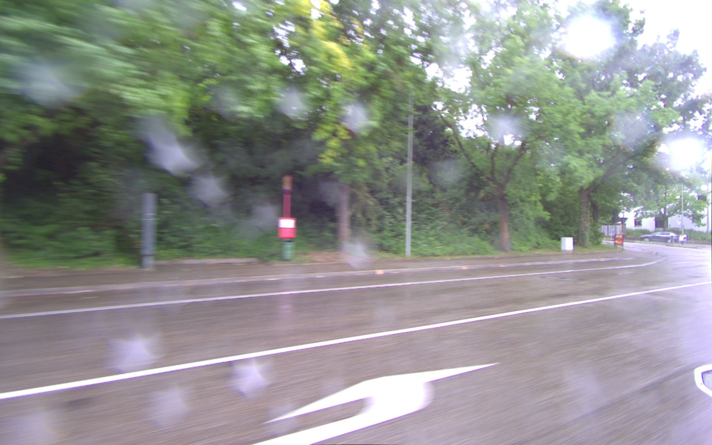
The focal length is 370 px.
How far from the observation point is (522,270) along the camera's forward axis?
12.3 meters

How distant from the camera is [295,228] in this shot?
17.2 m

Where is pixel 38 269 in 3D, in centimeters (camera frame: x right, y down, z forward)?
(-899, 118, 1023)

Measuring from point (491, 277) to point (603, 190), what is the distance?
23537mm

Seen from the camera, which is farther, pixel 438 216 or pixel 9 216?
pixel 438 216

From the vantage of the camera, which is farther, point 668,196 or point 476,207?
point 668,196

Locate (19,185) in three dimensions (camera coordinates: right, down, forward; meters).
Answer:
(-13.68, -1.53, 14.71)

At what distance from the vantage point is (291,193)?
1953 cm

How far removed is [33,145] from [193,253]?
6.71m

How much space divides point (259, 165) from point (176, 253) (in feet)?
18.8

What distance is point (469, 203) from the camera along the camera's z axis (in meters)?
25.5

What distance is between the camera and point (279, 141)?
60.9 feet

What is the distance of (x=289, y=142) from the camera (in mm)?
18671

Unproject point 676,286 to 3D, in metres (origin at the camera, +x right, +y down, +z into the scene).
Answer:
(8.29, 1.52, 9.51)

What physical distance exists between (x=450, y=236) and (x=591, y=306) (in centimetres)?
1350

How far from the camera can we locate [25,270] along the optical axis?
10023mm

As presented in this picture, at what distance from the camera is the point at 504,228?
21.7 meters

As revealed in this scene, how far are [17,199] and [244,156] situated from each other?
860 centimetres

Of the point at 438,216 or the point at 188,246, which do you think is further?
the point at 438,216

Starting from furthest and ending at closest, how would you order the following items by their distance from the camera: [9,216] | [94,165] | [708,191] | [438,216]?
1. [708,191]
2. [438,216]
3. [94,165]
4. [9,216]

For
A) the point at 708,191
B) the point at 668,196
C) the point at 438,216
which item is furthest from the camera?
the point at 708,191

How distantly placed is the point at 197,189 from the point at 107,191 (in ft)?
11.7

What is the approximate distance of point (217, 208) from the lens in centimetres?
1767
